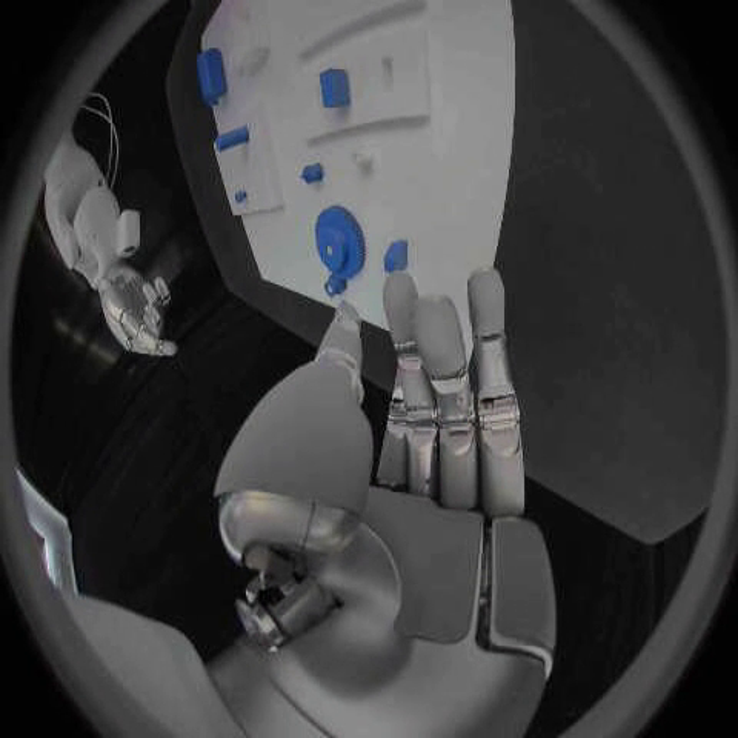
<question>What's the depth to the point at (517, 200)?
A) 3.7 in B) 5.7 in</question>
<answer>A</answer>
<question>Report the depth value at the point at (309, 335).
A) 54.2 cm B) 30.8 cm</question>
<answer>B</answer>
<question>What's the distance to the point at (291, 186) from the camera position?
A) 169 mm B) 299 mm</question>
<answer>A</answer>
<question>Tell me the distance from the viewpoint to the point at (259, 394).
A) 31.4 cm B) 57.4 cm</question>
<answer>B</answer>
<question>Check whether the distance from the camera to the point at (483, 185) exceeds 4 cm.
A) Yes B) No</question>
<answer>A</answer>
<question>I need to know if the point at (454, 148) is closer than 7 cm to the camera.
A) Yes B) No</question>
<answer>B</answer>
